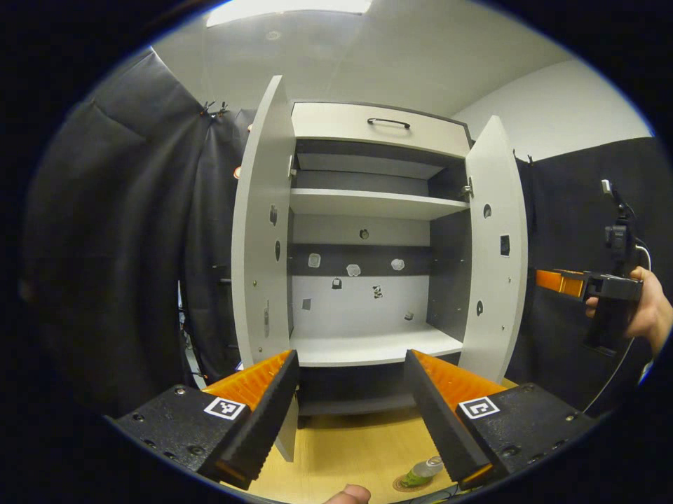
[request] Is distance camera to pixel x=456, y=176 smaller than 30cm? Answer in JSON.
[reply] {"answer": false}
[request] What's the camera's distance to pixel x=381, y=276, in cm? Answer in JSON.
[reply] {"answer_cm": 74.2}
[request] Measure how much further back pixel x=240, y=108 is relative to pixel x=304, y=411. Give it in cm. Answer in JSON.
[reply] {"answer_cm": 29.0}
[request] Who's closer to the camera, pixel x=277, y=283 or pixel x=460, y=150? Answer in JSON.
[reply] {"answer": "pixel x=277, y=283"}
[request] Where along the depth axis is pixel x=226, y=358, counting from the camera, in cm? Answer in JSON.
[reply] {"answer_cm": 75.0}
